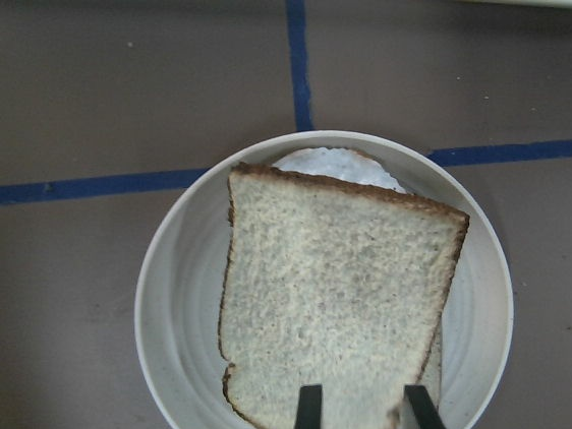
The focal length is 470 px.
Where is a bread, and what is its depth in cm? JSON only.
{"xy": [340, 271], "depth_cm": 21.8}
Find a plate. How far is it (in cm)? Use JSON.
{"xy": [181, 273], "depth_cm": 25.0}
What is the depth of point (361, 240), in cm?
21.5
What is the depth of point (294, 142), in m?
0.233
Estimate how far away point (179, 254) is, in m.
0.245
